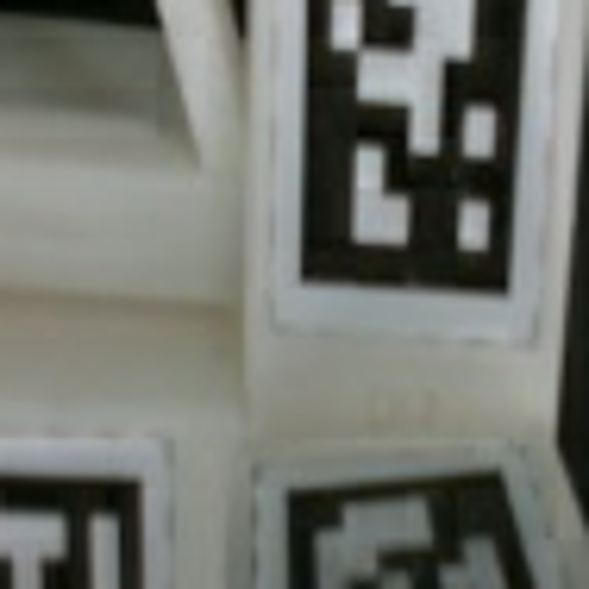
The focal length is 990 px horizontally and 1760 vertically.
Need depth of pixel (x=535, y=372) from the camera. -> I'd say 104mm.
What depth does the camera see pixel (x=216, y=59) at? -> It's 113mm away.
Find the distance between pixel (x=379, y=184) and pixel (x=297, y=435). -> About 18mm apart.
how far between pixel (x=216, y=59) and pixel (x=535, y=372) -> Estimated: 41mm.
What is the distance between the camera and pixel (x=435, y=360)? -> The depth is 106mm.
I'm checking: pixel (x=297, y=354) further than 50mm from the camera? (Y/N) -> Y
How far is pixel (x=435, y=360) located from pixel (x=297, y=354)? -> The distance is about 15mm.
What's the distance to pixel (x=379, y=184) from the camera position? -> 105mm, roughly.
